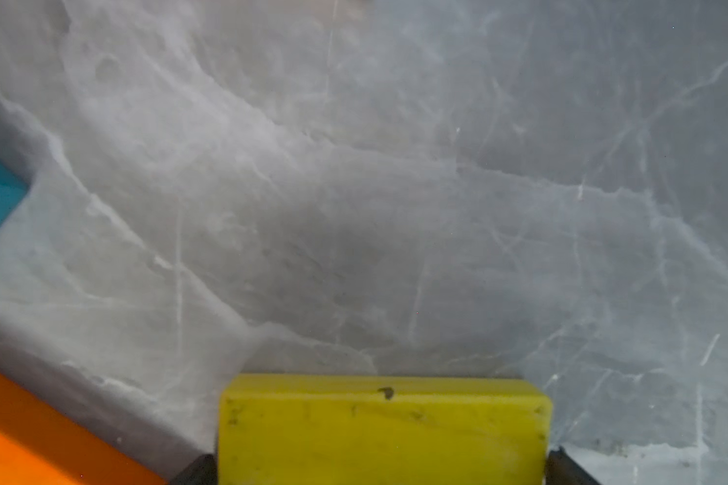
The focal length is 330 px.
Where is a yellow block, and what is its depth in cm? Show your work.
Pixel: (322, 441)
Opposite edges: (219, 440), (547, 440)
Span in pixels = 547 - 219 = 328 px
True span: about 8.8 cm
Depth = focal length * true span / span in pixels = 330 * 8.8 / 328 = 8.9 cm
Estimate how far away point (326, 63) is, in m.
0.09
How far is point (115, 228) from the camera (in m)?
0.09
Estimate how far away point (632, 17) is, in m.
0.10
